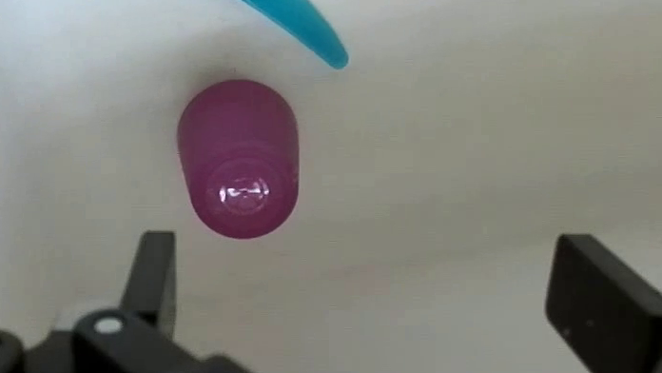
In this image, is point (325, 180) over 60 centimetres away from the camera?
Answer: No.
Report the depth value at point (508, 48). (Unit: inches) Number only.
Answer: 17.2
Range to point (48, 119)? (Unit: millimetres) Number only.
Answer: 409
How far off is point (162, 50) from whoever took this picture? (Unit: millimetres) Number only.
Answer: 403
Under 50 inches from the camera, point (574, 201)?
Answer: Yes.
